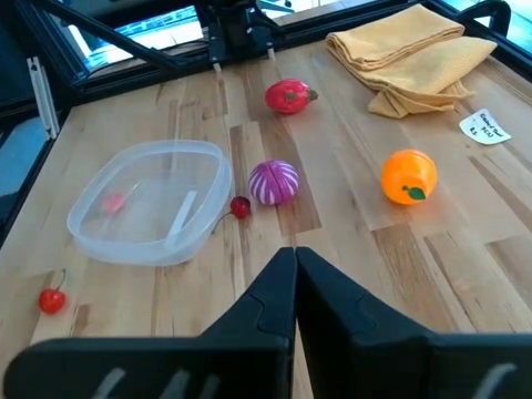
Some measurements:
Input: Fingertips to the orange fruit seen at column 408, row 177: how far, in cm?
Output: About 28.0 centimeters
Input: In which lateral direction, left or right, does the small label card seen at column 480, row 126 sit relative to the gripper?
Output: Right
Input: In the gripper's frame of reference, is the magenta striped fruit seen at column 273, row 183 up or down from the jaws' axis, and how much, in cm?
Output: Down: 6.7 centimeters
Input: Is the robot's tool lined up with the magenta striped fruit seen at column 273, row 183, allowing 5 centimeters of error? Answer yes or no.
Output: No
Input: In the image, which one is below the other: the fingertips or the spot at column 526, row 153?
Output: The fingertips
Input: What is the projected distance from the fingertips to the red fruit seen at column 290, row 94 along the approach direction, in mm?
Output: About 443 millimeters
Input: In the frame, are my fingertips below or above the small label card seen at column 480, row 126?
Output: Below
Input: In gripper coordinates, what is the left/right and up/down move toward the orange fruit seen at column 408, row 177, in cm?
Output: Right: 13.1 centimeters, down: 4.7 centimeters
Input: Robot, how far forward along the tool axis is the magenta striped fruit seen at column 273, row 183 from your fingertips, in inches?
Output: About 11.2 inches
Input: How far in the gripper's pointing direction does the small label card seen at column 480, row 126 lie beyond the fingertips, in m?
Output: About 0.344 meters
